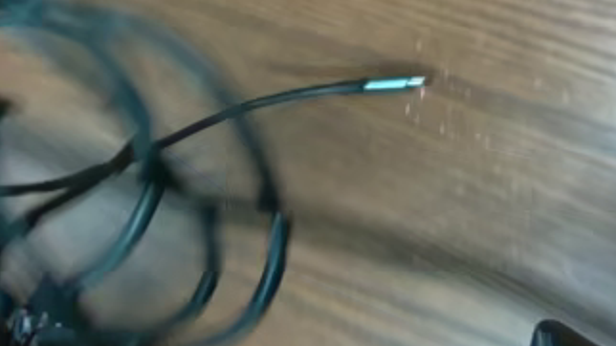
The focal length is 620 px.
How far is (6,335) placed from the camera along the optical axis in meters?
0.089

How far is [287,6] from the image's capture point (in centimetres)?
34.3

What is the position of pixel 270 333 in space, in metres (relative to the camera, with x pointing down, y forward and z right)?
(0.092, 0.364, -0.022)

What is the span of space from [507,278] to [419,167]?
0.062 metres

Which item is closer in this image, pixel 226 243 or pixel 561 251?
pixel 561 251

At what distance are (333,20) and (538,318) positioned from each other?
17.2 centimetres

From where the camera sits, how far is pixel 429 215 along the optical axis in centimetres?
29.6

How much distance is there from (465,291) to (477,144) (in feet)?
0.218

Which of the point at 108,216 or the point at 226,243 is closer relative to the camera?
the point at 226,243

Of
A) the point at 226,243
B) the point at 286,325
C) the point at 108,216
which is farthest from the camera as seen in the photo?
the point at 108,216

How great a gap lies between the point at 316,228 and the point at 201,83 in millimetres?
123

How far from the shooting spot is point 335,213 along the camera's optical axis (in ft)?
1.083

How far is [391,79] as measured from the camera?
30.4 cm

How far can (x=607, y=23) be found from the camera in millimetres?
243

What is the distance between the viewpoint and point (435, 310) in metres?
0.298

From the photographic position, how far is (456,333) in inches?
11.51

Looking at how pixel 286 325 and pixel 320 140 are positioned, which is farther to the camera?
pixel 286 325

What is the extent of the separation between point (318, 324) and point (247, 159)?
0.102 m

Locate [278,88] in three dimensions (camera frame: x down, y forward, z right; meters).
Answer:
(-0.048, 0.350, -0.017)

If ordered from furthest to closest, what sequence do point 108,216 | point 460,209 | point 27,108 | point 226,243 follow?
point 27,108 > point 108,216 > point 226,243 > point 460,209

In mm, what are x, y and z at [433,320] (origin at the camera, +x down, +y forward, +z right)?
(68, 299, 58)

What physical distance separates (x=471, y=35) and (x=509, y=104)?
0.036m

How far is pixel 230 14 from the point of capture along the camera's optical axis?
371 millimetres
